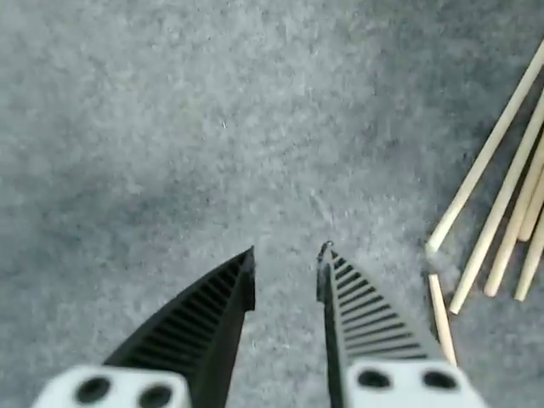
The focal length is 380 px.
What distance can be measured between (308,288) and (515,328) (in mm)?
106

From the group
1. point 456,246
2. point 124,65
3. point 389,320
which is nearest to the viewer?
point 389,320

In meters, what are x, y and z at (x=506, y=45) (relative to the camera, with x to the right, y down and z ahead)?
(0.125, -0.084, 0.205)

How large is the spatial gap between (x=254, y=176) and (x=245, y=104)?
4.2 cm

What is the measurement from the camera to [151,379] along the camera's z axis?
7.3 centimetres

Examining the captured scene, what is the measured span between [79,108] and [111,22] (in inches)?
2.23

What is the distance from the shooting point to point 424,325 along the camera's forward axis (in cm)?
20.1

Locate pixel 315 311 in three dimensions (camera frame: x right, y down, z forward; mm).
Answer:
(24, 59, 208)

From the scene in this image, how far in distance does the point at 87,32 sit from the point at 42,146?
0.076 metres

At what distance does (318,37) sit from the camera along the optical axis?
21.9 centimetres

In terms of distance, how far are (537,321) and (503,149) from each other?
0.090 m

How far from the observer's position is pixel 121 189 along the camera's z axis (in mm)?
228

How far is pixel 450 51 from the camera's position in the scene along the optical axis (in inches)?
8.19

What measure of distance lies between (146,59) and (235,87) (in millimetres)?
59

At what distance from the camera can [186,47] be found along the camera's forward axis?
0.752ft

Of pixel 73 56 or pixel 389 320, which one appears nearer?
pixel 389 320

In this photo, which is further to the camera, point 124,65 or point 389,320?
point 124,65

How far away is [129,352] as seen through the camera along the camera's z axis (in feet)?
0.275

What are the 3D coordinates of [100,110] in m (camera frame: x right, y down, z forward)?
(-0.104, -0.057, 0.234)

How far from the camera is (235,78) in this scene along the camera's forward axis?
223 millimetres

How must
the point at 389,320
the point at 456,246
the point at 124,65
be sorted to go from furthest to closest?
the point at 124,65, the point at 456,246, the point at 389,320

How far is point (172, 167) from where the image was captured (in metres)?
0.225

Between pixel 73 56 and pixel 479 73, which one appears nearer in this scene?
pixel 479 73
